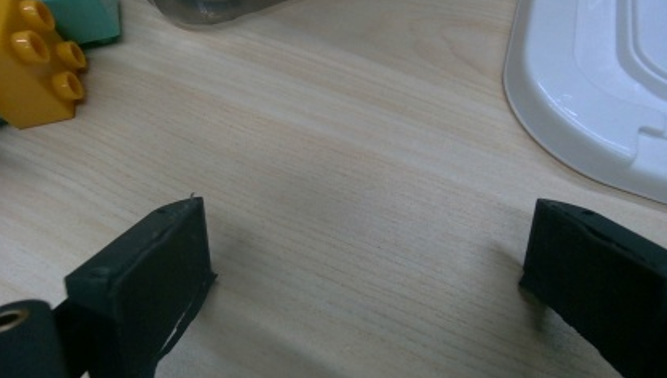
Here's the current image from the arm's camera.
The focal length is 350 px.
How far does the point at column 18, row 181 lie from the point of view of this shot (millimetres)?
112
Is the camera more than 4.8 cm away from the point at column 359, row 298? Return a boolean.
true
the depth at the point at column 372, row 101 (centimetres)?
12.6
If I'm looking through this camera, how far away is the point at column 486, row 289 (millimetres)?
95
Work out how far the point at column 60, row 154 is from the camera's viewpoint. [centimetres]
11.7
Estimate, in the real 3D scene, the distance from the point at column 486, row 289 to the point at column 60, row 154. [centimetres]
14.2
